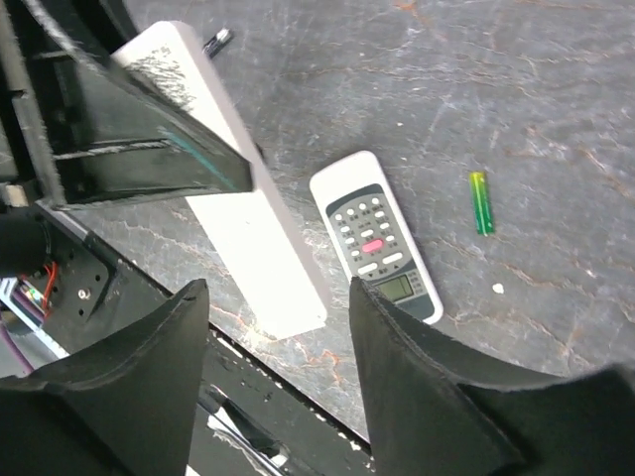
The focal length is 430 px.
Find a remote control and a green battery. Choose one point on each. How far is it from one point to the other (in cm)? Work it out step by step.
Remote control: pixel (376, 250), depth ≈ 30.7 cm
Green battery: pixel (478, 176), depth ≈ 29.1 cm
Gap in the image plane ≈ 8.4 cm
Depth gap = 30.7 − 29.1 = 1.6 cm
Total distance = √(gap in the image plane² + depth gap²) = √(8.4² + 1.6²) = 8.6 cm
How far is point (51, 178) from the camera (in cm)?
17.7
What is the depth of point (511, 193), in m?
0.291
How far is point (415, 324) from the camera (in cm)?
10.0
